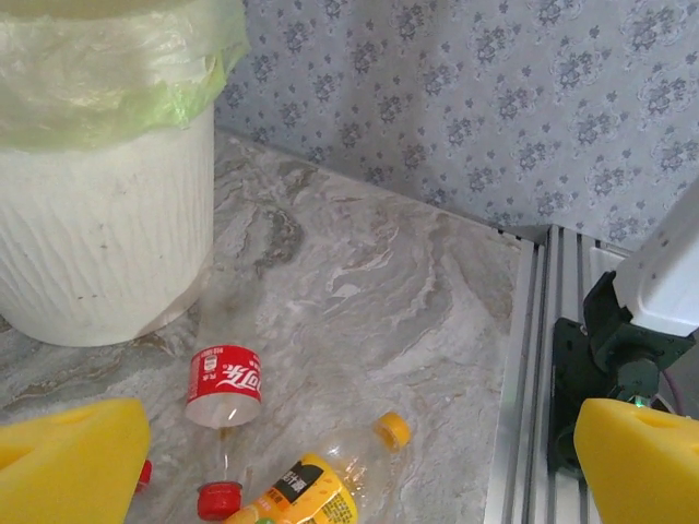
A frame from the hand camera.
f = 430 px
Prompt: I want to know how far the orange-capped bottle at pixel (328, 480) is from the camera. [centimetres] Roughly is fine. Spell it out.
Response: Thirty centimetres.

Prompt: Guess how far the red-labelled bottle at pixel (224, 382) is from the lens. [centimetres] Roughly is fine. Spell it out.
Response: Thirty-five centimetres.

Prompt: Camera distance of the spot at (289, 478) (centimetres)? Roughly is fine. Spell it out.
Response: Thirty-one centimetres.

Prompt: The spot at (247, 259) is how far from the camera (centimetres)? Roughly is fine. Spell it out.
Response: Fifty-three centimetres.

Prompt: What's the length of the vector from the red-labelled bottle at pixel (224, 382) to the orange-capped bottle at pixel (328, 480) (centimetres)? Roughly is fine. Spell it out.
Response: Eleven centimetres.

Prompt: What's the depth of the spot at (259, 430) in this frame (centimetres)? Roughly is fine. Spell it out.
Response: Thirty-eight centimetres.

Prompt: Quick one: depth of the spot at (584, 272) (centimetres)? Roughly is fine. Spell it out.
Response: Sixty-two centimetres.

Prompt: Does the spot at (170, 140) or the spot at (543, 288) sit farther from the camera?
Response: The spot at (543, 288).

